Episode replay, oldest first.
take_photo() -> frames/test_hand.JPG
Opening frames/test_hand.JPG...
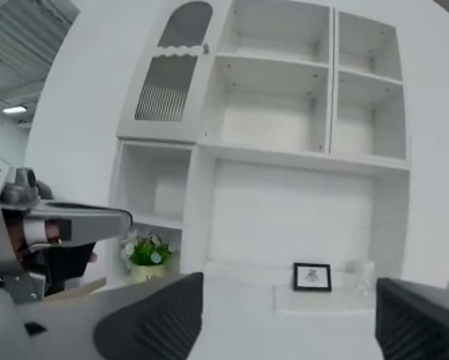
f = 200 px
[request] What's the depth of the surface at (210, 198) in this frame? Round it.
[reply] about 82 cm
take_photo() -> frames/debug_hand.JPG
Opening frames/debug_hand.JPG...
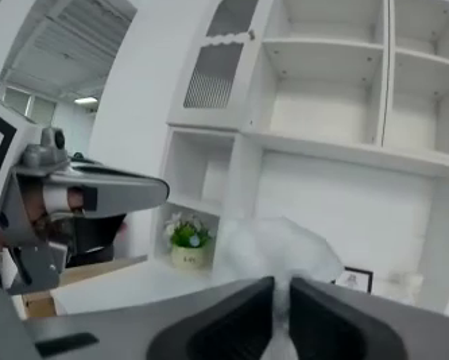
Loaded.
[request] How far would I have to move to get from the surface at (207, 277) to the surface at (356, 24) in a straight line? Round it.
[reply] about 119 cm
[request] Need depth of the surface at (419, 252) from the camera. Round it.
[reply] about 50 cm
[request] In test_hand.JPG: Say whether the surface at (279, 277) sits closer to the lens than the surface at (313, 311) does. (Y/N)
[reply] N
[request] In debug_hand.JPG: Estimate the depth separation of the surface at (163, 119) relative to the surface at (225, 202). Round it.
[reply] about 47 cm
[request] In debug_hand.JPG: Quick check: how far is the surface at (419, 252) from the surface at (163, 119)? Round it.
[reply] about 132 cm
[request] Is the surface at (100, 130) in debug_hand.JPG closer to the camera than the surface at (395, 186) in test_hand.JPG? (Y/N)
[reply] N
